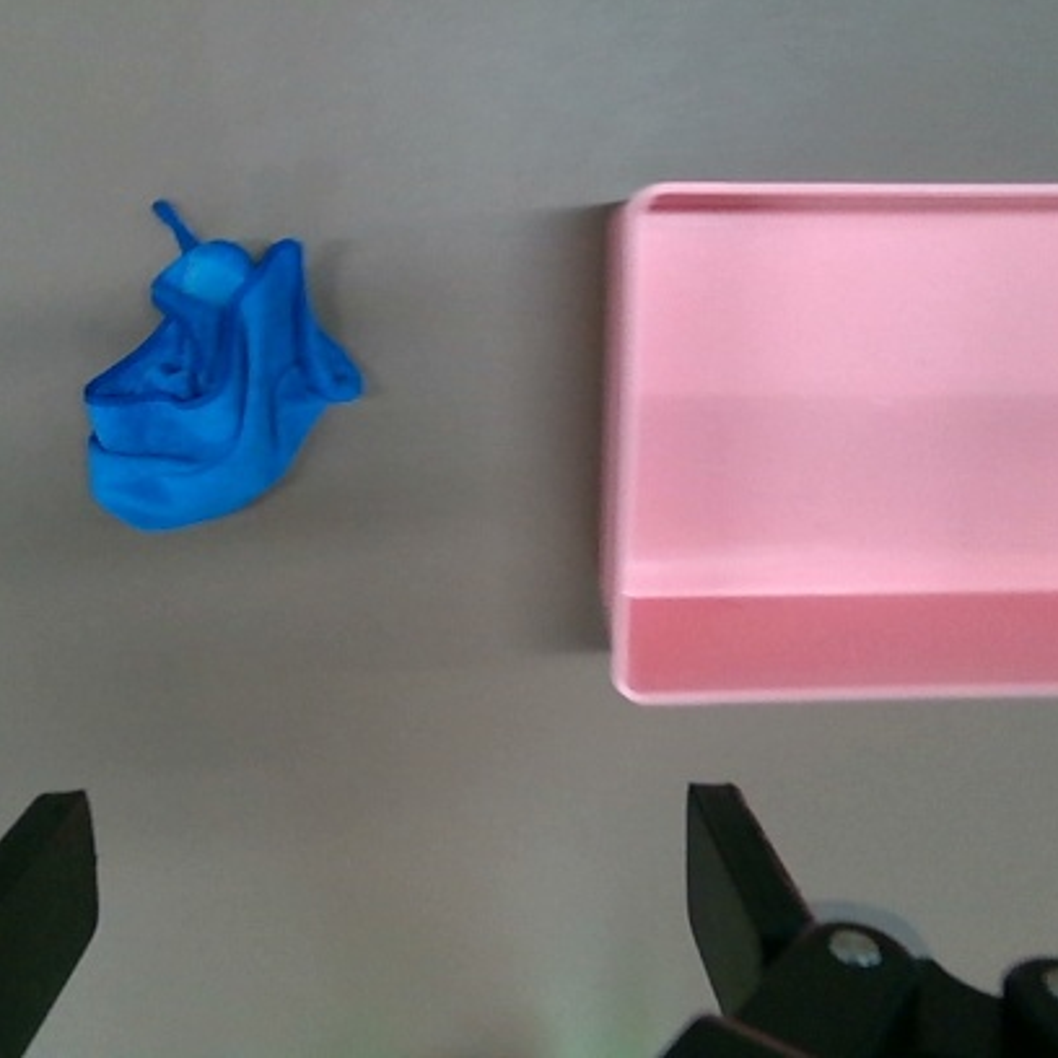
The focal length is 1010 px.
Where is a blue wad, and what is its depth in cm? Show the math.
Pixel: (213, 416)
Endpoints: (172, 527), (281, 238)
Size in pixels = √((281 − 172)² + (527 − 238)²) = 309 px
True size ≈ 16.4 cm
Depth = focal length × true size / size in pixels = 1010 × 16.4 / 309 = 53.6 cm
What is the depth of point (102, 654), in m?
0.57
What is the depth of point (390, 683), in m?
0.58
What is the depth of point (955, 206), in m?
0.51
